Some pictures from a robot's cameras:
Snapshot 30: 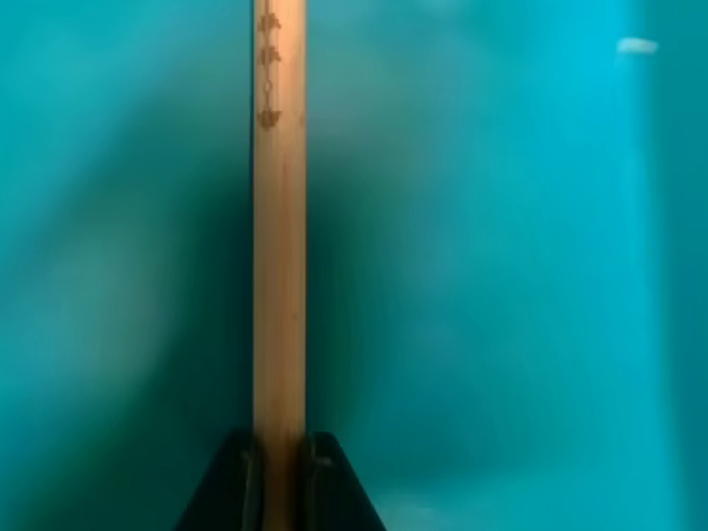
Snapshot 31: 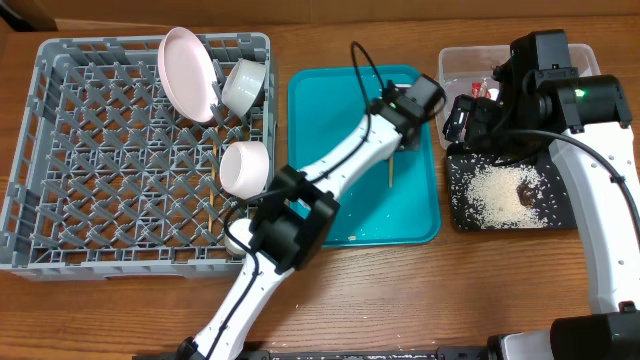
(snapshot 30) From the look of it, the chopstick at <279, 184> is 90 mm from the camera.
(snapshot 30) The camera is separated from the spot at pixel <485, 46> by 96 mm.
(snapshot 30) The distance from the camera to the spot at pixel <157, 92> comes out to 87 mm.
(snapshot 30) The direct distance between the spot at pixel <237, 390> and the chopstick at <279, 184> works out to 31 mm.
